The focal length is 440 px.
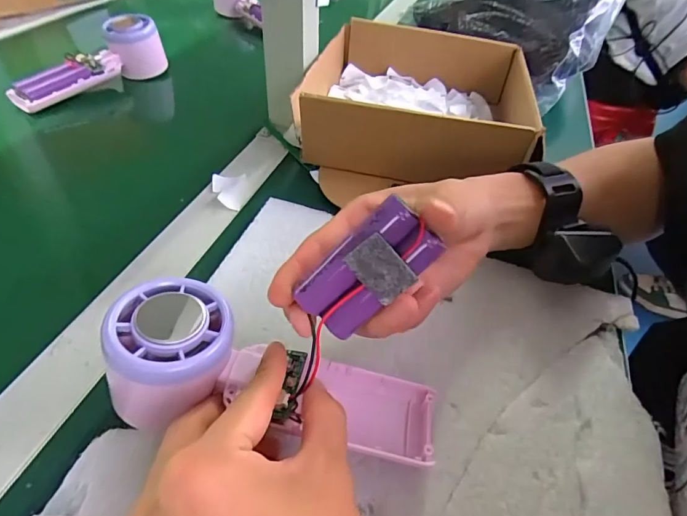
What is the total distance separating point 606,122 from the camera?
1.228 m

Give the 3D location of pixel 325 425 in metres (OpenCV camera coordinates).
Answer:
(-0.007, 0.070, 0.190)

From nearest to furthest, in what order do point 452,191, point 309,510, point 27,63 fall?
1. point 309,510
2. point 452,191
3. point 27,63

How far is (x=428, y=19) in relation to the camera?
1.920 feet

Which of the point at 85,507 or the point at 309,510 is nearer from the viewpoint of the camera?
the point at 309,510

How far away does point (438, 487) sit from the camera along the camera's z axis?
221 millimetres

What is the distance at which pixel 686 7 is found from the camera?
986 millimetres

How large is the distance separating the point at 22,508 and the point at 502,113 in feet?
1.748

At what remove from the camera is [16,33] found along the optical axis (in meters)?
0.594

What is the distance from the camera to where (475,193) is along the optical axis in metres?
0.269

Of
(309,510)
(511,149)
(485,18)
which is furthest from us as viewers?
(485,18)

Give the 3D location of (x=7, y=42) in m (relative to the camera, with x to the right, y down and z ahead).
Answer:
(-0.436, -0.282, 0.588)

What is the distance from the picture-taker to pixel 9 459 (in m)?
0.233

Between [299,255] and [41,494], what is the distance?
16.1cm

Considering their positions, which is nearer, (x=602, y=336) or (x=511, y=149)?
(x=602, y=336)

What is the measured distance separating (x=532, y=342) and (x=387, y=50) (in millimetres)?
380

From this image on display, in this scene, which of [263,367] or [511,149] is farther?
[511,149]

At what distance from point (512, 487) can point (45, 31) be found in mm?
781

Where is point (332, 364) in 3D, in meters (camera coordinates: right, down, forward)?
(-0.005, 0.058, 0.248)

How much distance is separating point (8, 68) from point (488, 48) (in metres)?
0.609

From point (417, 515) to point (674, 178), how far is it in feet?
0.935

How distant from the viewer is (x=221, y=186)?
1.251 ft

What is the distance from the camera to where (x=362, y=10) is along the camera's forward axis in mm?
1274
